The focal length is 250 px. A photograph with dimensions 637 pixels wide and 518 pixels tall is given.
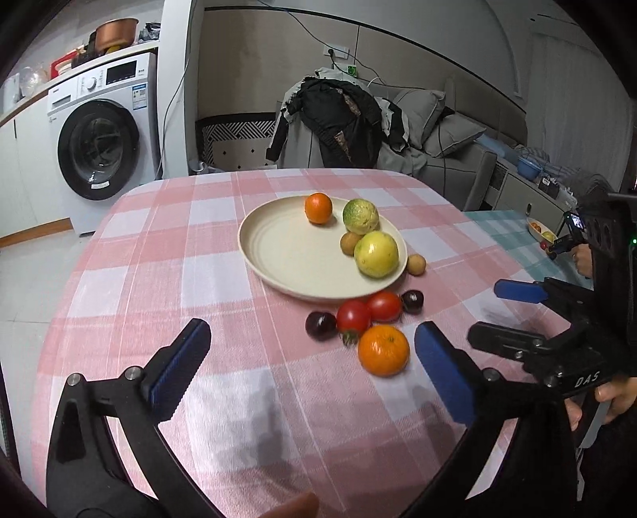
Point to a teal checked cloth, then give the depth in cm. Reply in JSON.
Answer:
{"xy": [514, 231], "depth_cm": 64.7}

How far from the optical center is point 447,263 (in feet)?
1.009

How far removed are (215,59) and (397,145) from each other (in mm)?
1194

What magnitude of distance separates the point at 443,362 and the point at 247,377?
0.145m

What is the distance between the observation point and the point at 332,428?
0.141 meters

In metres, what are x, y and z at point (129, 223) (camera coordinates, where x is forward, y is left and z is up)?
(0.307, 0.285, 0.042)

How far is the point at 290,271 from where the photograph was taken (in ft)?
0.859

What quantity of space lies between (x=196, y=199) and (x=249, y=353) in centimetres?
29.4

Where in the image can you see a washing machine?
[100,148]

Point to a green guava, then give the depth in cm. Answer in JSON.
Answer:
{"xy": [360, 215], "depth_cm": 30.1}

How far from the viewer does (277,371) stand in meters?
0.175

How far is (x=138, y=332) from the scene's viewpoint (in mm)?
176

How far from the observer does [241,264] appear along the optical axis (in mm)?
267

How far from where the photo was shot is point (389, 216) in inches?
15.40

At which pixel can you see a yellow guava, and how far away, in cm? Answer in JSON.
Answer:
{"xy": [376, 254], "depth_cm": 23.9}

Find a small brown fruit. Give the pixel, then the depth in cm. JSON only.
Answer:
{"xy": [349, 243], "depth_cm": 28.5}

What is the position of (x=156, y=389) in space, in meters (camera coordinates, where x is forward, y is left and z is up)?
(0.058, 0.050, -0.045)

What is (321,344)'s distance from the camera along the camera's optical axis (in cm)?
19.9

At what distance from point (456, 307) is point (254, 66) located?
1.626 metres

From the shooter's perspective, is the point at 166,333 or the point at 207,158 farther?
the point at 207,158

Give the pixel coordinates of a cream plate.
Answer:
(255,255)

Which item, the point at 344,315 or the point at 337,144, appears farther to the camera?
the point at 337,144

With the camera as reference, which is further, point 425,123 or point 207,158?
point 207,158
